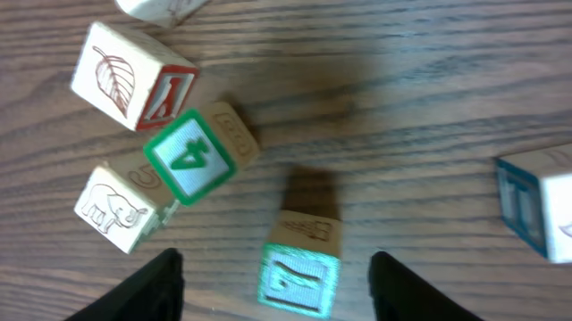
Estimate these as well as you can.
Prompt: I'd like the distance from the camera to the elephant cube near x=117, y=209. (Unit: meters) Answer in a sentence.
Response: The camera is separated from the elephant cube near x=117, y=209 by 0.120 meters.

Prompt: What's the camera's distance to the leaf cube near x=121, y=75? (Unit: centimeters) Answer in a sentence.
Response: From where the picture was taken, the leaf cube near x=121, y=75 is about 10.4 centimeters away.

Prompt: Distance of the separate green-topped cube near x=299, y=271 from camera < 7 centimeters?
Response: No.

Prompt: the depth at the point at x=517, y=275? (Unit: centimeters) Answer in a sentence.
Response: The point at x=517, y=275 lies at roughly 12.3 centimeters from the camera.

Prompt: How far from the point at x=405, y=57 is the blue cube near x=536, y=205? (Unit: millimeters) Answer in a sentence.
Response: The blue cube near x=536, y=205 and the point at x=405, y=57 sit about 67 millimeters from each other.

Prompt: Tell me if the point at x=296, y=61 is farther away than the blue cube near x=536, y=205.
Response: Yes.

